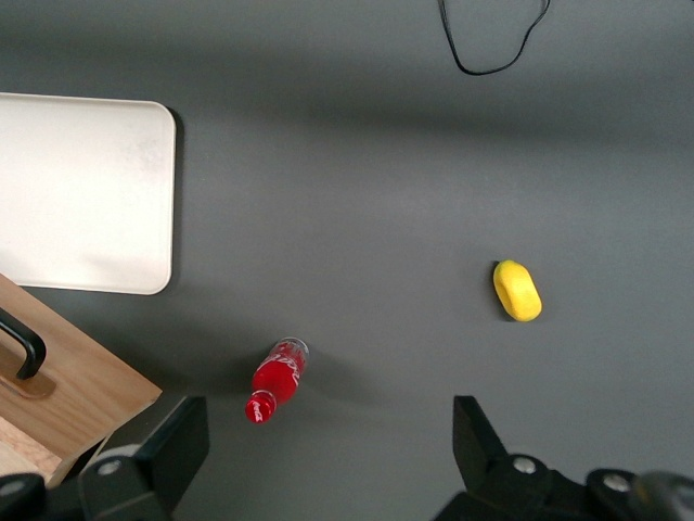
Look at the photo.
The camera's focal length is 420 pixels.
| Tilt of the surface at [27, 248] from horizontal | 1° |
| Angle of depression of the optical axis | 85° |
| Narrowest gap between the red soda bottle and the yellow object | 10.5 in |
